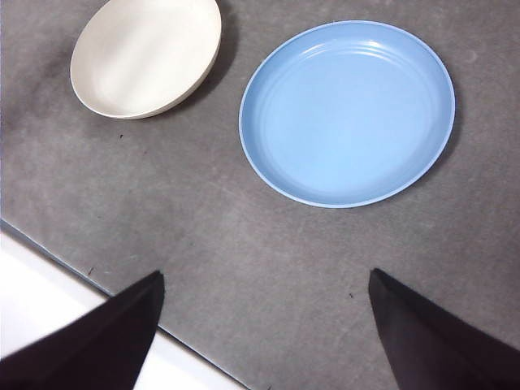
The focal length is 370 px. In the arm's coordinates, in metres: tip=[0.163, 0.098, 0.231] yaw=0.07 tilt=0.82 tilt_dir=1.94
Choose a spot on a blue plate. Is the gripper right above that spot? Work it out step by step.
Blue plate: pixel (347, 109)
Where the gripper would land: (339, 323)
Error right in the image ≈ 0.023 m
Error up in the image ≈ 0.202 m
Image right, in the arm's axes = (cos(yaw), sin(yaw)) = (cos(0.07), sin(0.07)) = (0.998, 0.070)
Image up, in the arm's axes = (-sin(yaw), cos(yaw)) = (-0.070, 0.998)
Move = error right × image right + error up × image up = 0.023 × (0.998, 0.070) + 0.202 × (-0.070, 0.998) = (0.009, 0.203) m
New position = tip + move = (0.163, 0.098) + (0.009, 0.203) = (0.172, 0.301) m
Length of the move = √(0.009² + 0.203²) = 0.203 m
Lined up (within 0.02 m)? 0.203 ≥ 0.02, so no
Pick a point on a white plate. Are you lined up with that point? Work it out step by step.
White plate: pixel (145, 53)
Where the gripper would land: (339, 323)
Error right in the image ≈ -0.216 m
Error up in the image ≈ 0.321 m
Image right, in the arm's axes = (cos(yaw), sin(yaw)) = (cos(0.07), sin(0.07)) = (0.998, 0.070)
Image up, in the arm's axes = (-sin(yaw), cos(yaw)) = (-0.070, 0.998)
Move = error right × image right + error up × image up = -0.216 × (0.998, 0.070) + 0.321 × (-0.070, 0.998) = (-0.238, 0.305) m
New position = tip + move = (0.163, 0.098) + (-0.238, 0.305) = (-0.075, 0.403) m
Length of the move = √((-0.238)² + 0.305²) = 0.387 m
Lined up (within 0.02 m)? 0.387 ≥ 0.02, so no
